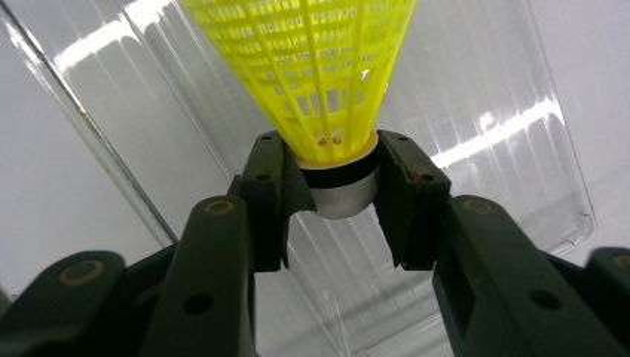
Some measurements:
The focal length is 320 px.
Q: Length of the straight line joining point (425, 49) and the shuttlecock near (312, 73)?
A: 110 millimetres.
Q: quick q: point (18, 269) under 65 millimetres from the cam? True or false?
A: False.
Q: In this image, which is closer: point (601, 81) or the shuttlecock near (312, 73)?
A: The shuttlecock near (312, 73).
Q: What is the Euclidean distance between point (342, 295) and point (620, 167)?
A: 182 millimetres.
